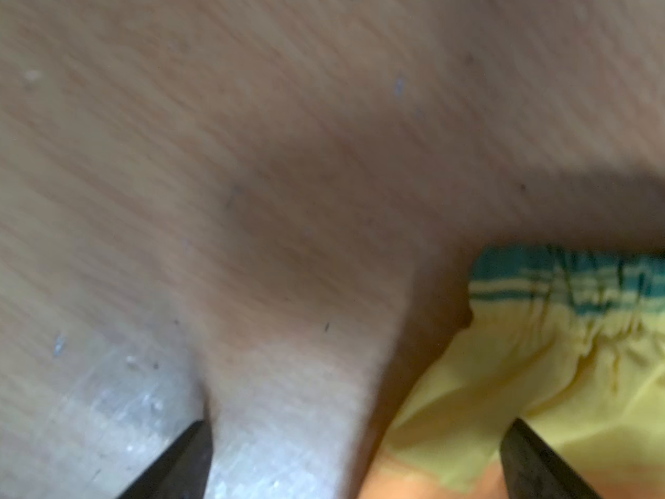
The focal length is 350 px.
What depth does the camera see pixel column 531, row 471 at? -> 7.4 centimetres
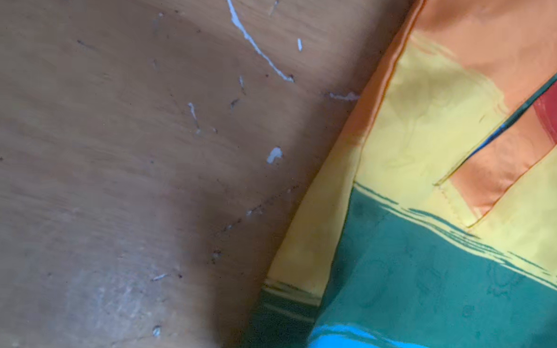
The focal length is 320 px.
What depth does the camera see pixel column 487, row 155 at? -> 13.1 centimetres
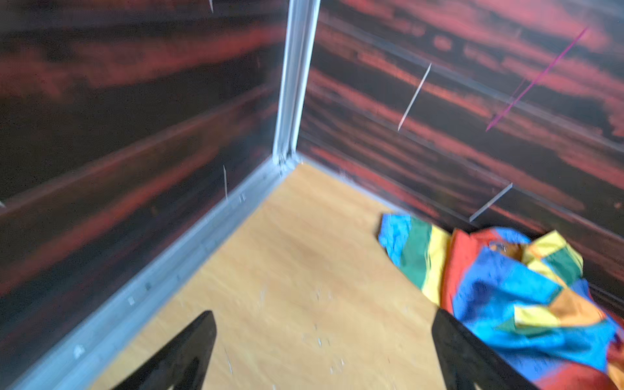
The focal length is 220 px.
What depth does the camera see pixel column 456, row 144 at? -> 37.7 centimetres
